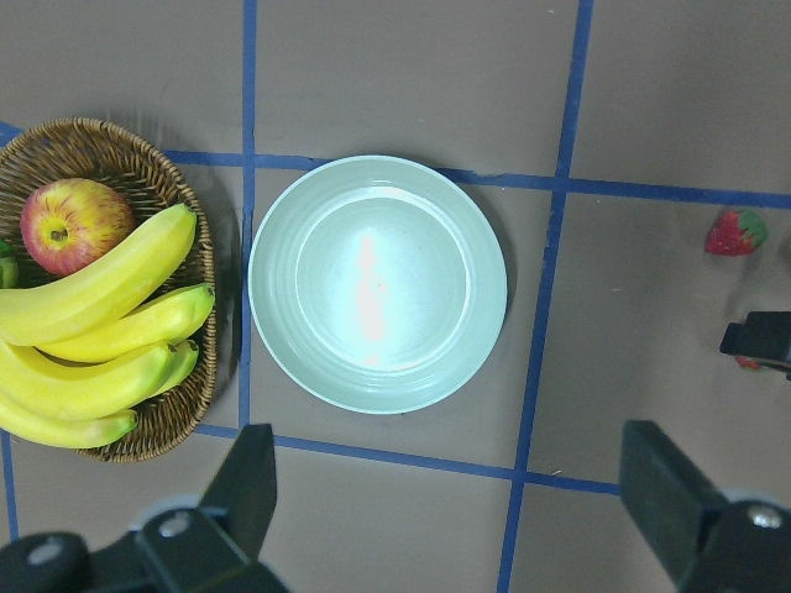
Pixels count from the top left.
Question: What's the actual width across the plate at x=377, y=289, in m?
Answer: 0.194 meters

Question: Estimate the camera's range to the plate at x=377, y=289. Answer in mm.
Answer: 449 millimeters

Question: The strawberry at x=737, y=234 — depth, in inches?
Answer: 15.0 inches

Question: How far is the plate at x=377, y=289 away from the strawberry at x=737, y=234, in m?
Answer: 0.252 meters

